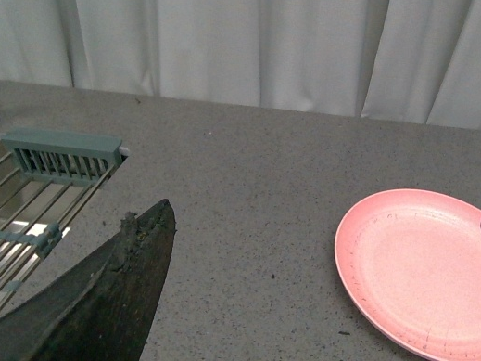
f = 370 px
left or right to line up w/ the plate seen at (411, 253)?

Right.

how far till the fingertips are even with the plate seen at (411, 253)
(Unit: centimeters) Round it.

Around 24 cm.

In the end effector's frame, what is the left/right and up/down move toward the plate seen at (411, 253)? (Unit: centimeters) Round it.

Right: 13 cm; down: 27 cm.

